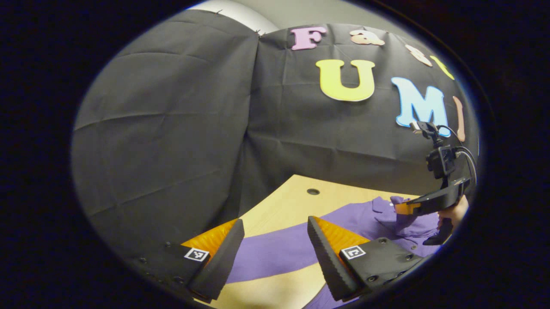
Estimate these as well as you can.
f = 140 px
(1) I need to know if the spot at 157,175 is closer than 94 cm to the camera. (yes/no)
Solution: Yes.
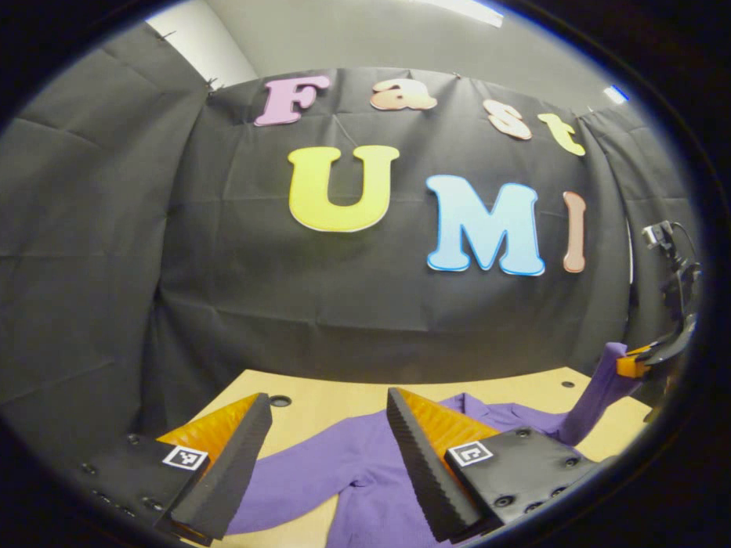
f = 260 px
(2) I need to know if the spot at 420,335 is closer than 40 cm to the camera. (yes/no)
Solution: No.
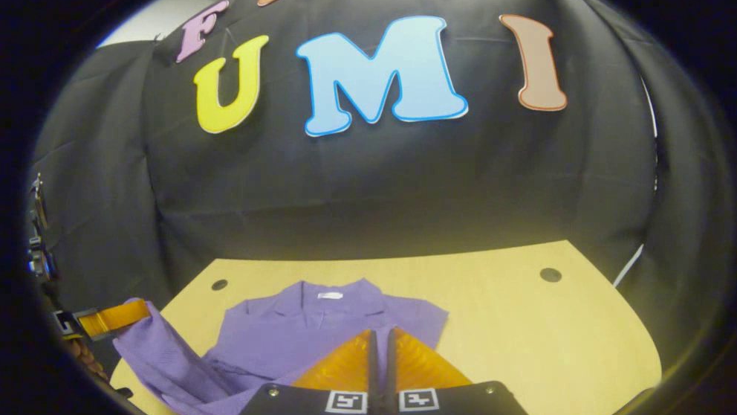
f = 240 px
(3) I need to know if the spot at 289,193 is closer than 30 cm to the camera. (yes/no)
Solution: No.
